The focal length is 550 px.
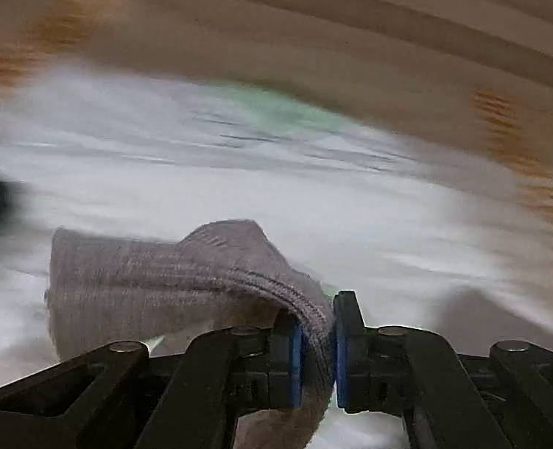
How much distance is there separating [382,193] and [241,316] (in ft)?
1.790

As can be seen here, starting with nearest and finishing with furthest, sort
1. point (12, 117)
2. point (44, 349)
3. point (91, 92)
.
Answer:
point (44, 349) → point (12, 117) → point (91, 92)

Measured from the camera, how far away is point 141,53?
87.3cm

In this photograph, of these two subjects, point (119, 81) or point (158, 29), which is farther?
point (158, 29)

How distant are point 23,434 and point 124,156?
0.577m

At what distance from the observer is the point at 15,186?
520mm

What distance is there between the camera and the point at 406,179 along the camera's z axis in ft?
2.269

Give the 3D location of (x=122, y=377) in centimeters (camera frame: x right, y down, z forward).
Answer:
(-2.5, 2.5, 8.5)

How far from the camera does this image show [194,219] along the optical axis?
564 mm

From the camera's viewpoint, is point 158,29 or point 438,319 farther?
point 158,29

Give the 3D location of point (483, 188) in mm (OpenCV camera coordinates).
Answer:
(290, -48, 732)

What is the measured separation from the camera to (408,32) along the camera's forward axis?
1067mm

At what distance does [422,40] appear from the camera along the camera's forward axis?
1.071 m

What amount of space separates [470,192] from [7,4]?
2.686 feet

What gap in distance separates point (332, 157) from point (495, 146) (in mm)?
344

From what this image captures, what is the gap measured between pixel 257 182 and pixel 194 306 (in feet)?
1.654

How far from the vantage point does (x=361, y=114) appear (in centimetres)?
83.2

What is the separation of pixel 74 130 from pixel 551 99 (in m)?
0.952

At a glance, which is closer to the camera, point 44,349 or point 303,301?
point 303,301

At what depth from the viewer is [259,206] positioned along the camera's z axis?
606 millimetres

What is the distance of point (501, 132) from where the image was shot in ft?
3.013

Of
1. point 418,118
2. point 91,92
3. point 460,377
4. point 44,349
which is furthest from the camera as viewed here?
point 418,118

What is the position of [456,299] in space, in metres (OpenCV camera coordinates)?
(0.183, 0.080, 0.540)
